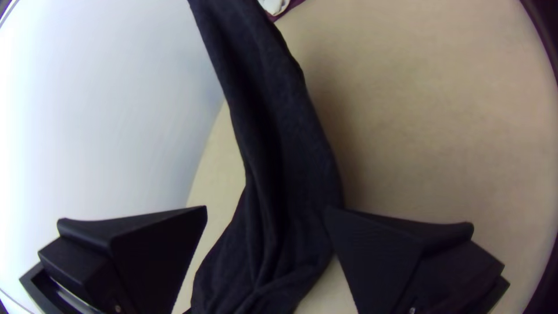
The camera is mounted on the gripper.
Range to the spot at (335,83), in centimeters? Roughly 22.8 cm
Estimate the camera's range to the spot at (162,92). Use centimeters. Roughly 55.3 cm
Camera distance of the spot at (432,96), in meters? Roughly 0.124 m
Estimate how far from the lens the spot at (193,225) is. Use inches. Roughly 3.5 in
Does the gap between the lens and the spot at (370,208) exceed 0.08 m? Yes
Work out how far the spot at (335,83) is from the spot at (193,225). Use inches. Roughly 8.9 in
